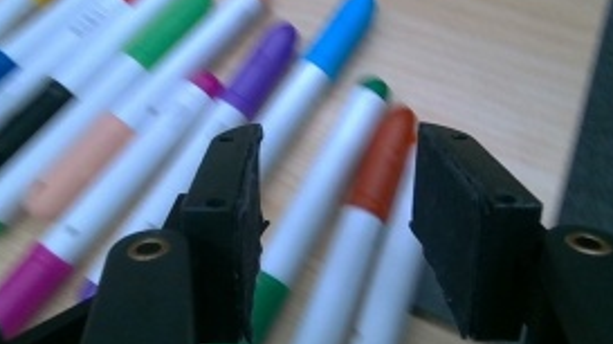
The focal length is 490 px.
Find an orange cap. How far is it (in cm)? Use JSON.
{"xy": [387, 156], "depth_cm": 18.8}
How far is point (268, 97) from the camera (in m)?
0.207
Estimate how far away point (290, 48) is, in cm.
21.1
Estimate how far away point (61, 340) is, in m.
0.065
